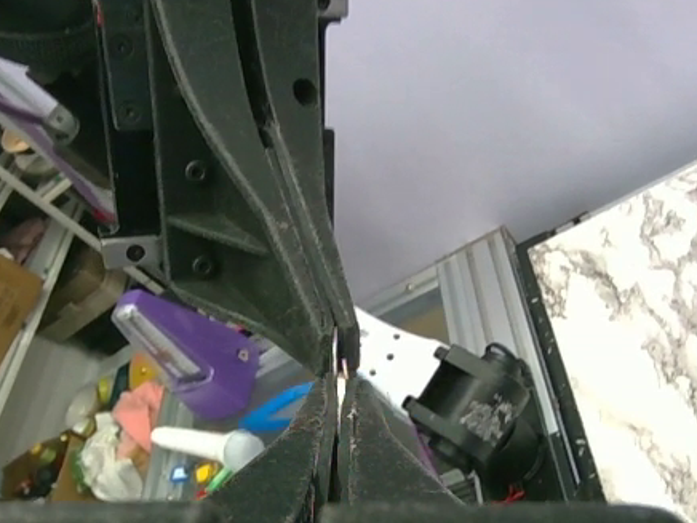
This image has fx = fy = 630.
Distance of pixel 45,365 from the lens?
Options: 127.4 cm | 516.5 cm | 1039.9 cm | 256.6 cm
Answer: 256.6 cm
Please compute the straight-line distance between pixel 408,184 and pixel 45,365.
Options: 232.6 cm | 366.1 cm
Answer: 232.6 cm
Pixel 384,154 is how far from pixel 667,63?
Options: 9.3 cm | 16.4 cm | 28.9 cm | 5.3 cm
Answer: 28.9 cm
Does pixel 667,63 lie beyond 150 cm of the camera?
Options: Yes | No
Answer: No
